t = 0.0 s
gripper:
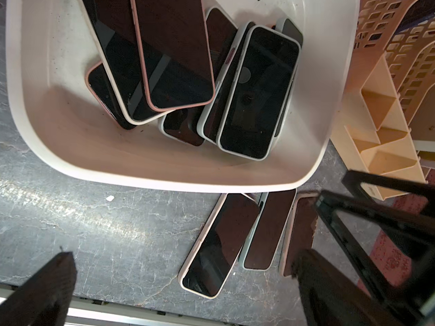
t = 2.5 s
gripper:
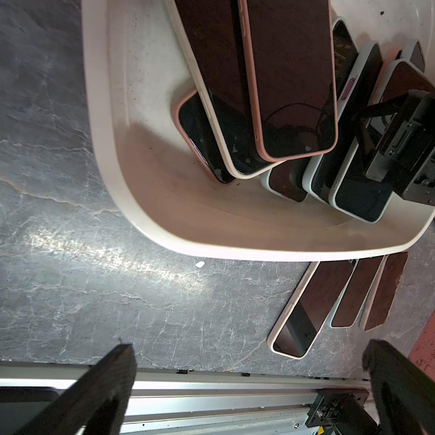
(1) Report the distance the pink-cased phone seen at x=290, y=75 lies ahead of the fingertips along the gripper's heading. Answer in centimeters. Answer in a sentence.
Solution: The gripper's remaining advance to be level with the pink-cased phone seen at x=290, y=75 is 14.1 cm.
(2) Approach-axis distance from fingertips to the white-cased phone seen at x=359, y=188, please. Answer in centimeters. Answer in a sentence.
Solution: Counting only the direction the gripper points, the white-cased phone seen at x=359, y=188 is ahead of the jaw tips by 17.3 cm.
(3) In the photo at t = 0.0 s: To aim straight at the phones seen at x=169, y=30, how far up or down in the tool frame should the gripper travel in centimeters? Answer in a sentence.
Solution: Measured in the wrist cam image, the phones seen at x=169, y=30's vertical distance from the end effector's aim line is 6.8 cm up.
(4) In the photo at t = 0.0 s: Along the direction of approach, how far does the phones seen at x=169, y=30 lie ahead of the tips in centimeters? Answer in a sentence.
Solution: Counting only the direction the gripper points, the phones seen at x=169, y=30 are ahead of the jaw tips by 18.1 cm.
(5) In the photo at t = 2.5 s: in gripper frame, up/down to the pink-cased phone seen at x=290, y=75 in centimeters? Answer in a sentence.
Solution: On the wrist cam picture, the pink-cased phone seen at x=290, y=75 is away from where the fingers aim, vertically, by 9.4 cm up.
